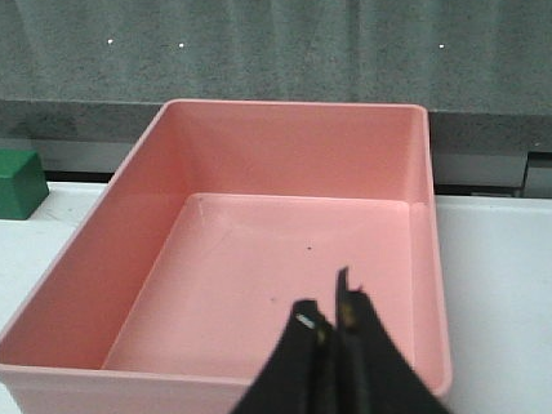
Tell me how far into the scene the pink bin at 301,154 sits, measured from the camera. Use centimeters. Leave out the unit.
59.3
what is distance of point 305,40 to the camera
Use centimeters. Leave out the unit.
73.5
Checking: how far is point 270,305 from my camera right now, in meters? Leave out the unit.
0.501
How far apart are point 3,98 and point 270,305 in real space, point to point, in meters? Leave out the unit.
0.340
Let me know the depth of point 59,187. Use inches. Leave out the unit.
26.3
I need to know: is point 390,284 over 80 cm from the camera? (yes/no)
no
